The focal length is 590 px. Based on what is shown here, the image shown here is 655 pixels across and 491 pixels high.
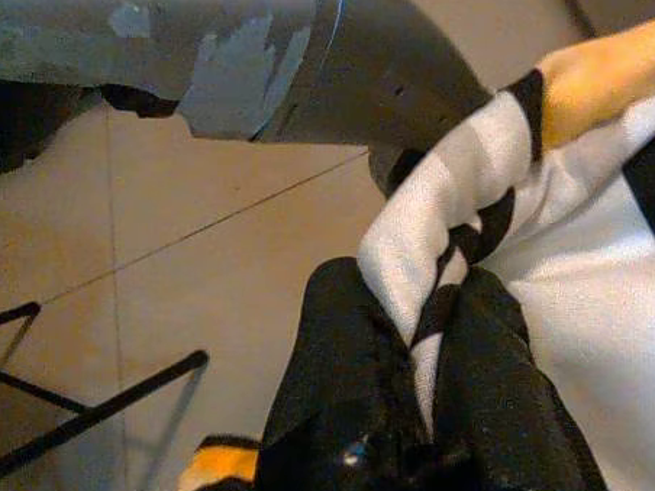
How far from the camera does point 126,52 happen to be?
18.6 centimetres

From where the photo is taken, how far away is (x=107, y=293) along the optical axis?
3.074ft

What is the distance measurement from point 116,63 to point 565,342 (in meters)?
0.159

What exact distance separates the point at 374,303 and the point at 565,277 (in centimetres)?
4.2

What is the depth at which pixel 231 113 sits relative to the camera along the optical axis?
236mm

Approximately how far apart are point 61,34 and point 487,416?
165 mm

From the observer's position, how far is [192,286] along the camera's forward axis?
34.39 inches

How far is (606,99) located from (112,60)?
15.0 cm

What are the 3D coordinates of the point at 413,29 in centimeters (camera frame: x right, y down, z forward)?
(4.1, -10.2, 27.6)

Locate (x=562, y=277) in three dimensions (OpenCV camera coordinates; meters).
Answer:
(0.041, 0.006, 0.101)

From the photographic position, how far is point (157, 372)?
0.819 m

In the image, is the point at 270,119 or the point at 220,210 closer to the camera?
the point at 270,119

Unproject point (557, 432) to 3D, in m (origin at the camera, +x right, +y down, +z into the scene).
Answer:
(0.024, 0.020, 0.061)

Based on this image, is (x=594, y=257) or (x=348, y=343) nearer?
(x=348, y=343)

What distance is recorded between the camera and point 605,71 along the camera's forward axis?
3.61 inches

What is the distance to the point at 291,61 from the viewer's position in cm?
22.5

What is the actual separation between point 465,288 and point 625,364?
30 millimetres

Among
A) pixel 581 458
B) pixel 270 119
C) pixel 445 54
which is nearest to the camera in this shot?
pixel 581 458

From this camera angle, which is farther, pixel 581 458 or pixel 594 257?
pixel 594 257

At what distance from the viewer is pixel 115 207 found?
3.174 ft

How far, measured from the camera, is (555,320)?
97 mm

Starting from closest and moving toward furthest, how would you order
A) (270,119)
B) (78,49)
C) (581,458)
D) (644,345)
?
(581,458), (644,345), (78,49), (270,119)
